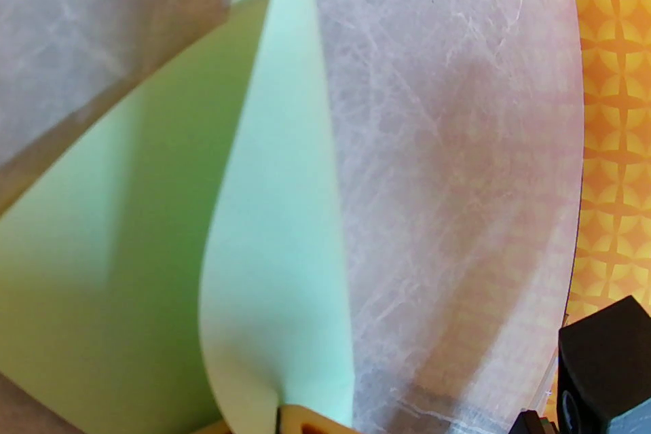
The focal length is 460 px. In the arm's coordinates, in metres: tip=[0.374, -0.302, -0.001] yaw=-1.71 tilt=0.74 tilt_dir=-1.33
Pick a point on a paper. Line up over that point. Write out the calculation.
Paper: at (77, 296)
Where the gripper would land: (236, 398)
Offset right in the picture: about -0.031 m
Offset up in the picture: about 0.034 m
Picture right, in the arm's axes = (cos(yaw), sin(yaw)) = (cos(-1.71), sin(-1.71)) = (-0.139, -0.990)
Picture up, in the arm's axes = (-sin(yaw), cos(yaw)) = (0.990, -0.139)
Move = offset right * picture right + offset up * picture up = -0.031 * (-0.139, -0.990) + 0.034 * (0.990, -0.139) = (0.038, 0.026) m
New position = tip + move = (0.374, -0.302) + (0.038, 0.026) = (0.412, -0.276) m
Distance to move = sqrt(0.038^2 + 0.026^2) = 0.046 m
Lined up before the move (within 0.02 m)? 0.046 >= 0.02, so no
